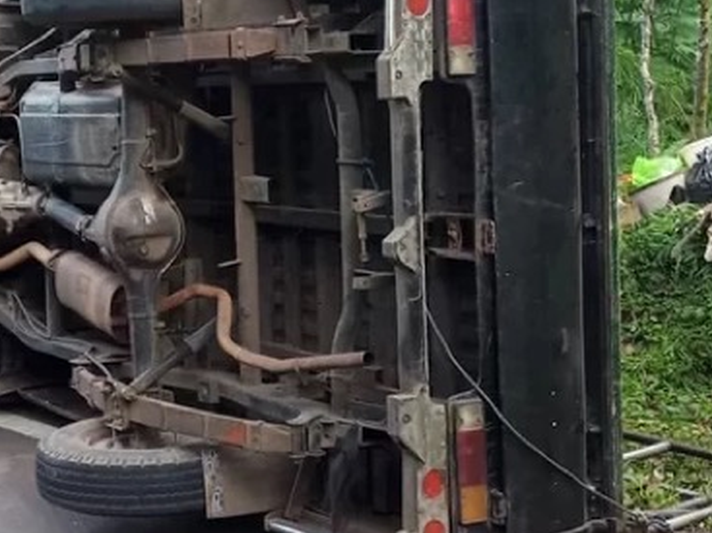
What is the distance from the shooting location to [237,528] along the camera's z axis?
5210 mm

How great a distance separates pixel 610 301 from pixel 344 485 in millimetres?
1109

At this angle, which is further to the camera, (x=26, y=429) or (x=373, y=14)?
(x=26, y=429)

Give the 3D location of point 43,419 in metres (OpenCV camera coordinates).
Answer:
(-1.62, 0.80, 6.90)

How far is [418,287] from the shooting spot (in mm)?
4363

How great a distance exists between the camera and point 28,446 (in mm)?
6432

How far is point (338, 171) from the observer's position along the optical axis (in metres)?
5.00

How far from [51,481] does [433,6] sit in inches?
84.6

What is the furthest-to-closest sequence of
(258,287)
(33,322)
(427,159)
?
(33,322), (258,287), (427,159)

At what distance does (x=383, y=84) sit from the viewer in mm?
4205

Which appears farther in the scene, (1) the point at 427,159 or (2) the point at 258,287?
(2) the point at 258,287

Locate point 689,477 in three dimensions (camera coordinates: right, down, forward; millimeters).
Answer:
(1311, 832, 5562)

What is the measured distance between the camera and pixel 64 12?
4.71m

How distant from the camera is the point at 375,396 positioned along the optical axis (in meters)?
4.84

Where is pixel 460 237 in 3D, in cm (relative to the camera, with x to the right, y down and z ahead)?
(34, -10, 452)

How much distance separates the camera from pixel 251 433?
15.0ft

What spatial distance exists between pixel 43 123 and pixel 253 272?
1172 mm

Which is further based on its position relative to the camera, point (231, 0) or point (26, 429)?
point (26, 429)

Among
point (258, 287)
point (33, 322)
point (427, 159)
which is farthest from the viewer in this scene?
point (33, 322)

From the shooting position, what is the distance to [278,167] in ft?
17.7

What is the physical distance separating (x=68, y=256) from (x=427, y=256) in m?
2.08

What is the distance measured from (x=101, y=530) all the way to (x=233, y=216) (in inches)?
53.9

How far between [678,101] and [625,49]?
1.19m
